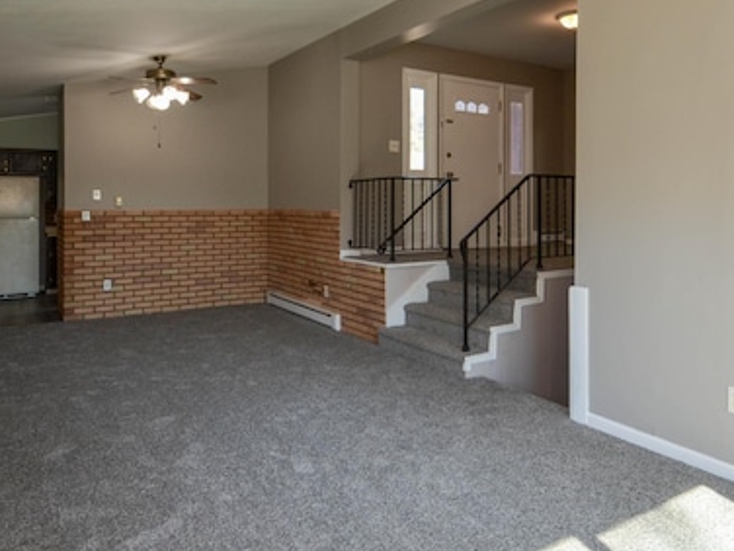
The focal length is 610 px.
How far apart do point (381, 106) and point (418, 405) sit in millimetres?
3605

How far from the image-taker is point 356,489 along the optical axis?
8.91ft

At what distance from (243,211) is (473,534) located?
5.77 meters

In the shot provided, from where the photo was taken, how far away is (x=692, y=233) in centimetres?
287

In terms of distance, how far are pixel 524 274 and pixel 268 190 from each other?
3778 mm

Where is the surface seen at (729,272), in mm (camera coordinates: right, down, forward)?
(1631, -19, 2746)

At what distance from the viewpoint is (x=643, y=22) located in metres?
2.97

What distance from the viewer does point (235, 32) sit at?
5.19 metres

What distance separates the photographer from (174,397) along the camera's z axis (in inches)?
157

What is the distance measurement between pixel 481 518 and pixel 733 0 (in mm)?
2461

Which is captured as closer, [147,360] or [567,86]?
[147,360]

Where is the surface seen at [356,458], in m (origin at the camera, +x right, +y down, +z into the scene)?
(-0.05, 0.87, 3.04)

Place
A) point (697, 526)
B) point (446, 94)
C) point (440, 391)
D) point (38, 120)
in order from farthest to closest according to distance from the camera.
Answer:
point (38, 120) > point (446, 94) > point (440, 391) > point (697, 526)

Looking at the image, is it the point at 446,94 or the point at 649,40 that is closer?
the point at 649,40

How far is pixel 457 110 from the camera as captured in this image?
6.91 m

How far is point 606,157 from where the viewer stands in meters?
3.23

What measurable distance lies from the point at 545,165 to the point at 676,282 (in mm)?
5034

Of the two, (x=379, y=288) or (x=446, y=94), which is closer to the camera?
(x=379, y=288)

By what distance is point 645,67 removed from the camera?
2.99 metres

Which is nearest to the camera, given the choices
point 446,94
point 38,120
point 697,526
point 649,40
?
point 697,526

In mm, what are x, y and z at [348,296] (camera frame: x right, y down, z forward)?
(-175, 182, 5912)

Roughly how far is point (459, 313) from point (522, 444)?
74.4 inches

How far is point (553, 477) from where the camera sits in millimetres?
2815
